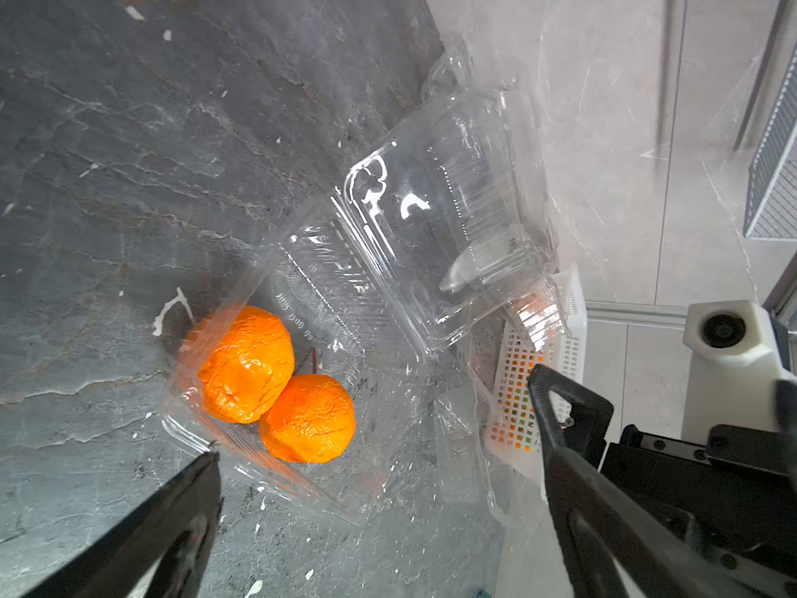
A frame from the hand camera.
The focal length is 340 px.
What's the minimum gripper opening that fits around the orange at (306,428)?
2 inches.

